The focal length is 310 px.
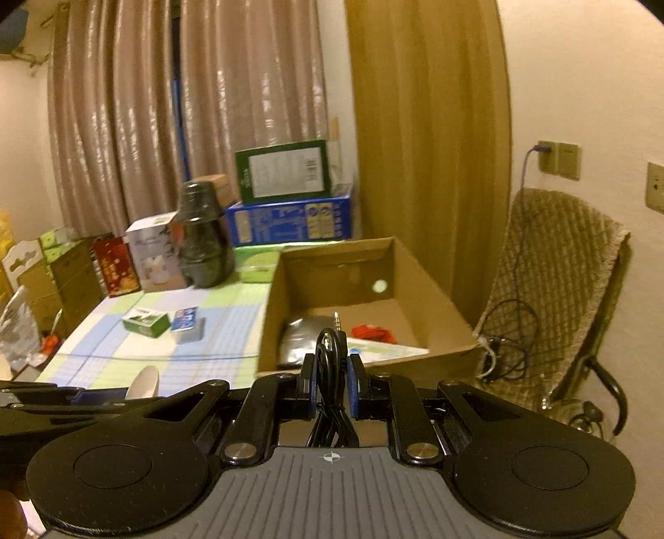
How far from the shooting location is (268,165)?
59.1cm

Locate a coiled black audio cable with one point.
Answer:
(332, 353)

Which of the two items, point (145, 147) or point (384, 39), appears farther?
point (145, 147)

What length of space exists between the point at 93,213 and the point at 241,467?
2112 mm

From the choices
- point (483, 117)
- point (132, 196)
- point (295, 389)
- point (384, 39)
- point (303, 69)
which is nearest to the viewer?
point (295, 389)

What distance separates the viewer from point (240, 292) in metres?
0.681

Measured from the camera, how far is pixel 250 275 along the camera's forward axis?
2.302ft

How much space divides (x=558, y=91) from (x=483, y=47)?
0.280m

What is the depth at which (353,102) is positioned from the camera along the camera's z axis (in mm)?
698

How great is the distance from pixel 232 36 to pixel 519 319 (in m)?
1.774

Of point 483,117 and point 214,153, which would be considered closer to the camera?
point 483,117

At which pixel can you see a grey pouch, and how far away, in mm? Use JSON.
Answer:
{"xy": [303, 336], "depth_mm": 403}

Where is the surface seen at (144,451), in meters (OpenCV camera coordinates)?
(-0.038, 0.034, 0.050)

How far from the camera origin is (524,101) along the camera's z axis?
0.638 metres

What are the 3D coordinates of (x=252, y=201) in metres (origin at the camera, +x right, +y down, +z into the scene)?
(-0.164, -0.182, 0.630)

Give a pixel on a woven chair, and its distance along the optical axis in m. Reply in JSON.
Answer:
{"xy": [552, 290], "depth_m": 0.606}

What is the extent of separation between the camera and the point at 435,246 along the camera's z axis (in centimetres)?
89.1

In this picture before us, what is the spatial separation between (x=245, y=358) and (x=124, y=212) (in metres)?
1.526

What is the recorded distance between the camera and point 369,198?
0.814 meters

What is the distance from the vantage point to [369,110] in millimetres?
709
